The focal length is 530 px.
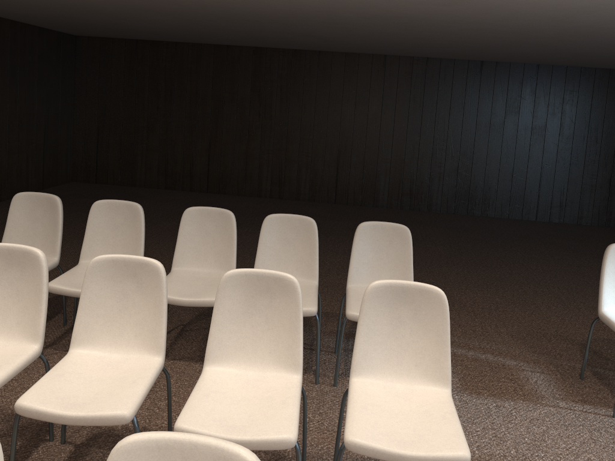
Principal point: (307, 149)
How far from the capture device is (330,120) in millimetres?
8510

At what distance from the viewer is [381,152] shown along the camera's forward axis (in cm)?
849

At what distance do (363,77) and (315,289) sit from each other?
5521 millimetres

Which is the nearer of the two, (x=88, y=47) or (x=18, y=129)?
(x=18, y=129)

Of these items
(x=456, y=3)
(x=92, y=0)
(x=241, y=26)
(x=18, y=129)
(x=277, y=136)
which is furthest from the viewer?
(x=277, y=136)

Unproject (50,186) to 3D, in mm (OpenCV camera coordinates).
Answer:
(-4068, 597, 8321)

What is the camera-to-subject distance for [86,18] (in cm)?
643

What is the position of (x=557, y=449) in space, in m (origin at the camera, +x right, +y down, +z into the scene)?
(1.26, 1.51, 2.65)

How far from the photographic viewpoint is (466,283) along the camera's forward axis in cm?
510

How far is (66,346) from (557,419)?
2.96 meters

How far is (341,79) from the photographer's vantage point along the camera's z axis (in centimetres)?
844

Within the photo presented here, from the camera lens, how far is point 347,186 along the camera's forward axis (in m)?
8.59

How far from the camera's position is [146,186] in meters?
8.87

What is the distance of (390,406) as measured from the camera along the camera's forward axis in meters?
2.14

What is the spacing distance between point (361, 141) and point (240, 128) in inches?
78.2

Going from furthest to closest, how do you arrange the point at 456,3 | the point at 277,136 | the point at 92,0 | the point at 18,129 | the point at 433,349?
the point at 277,136
the point at 18,129
the point at 92,0
the point at 456,3
the point at 433,349

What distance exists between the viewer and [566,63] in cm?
783

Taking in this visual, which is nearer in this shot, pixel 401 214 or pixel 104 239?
pixel 104 239

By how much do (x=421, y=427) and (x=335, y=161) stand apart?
6.61 metres

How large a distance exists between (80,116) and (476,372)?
7.62 m

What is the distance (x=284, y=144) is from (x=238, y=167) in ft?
2.84

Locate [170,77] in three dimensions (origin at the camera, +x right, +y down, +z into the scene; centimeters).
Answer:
(-225, -118, 867)

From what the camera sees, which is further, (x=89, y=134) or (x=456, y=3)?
(x=89, y=134)
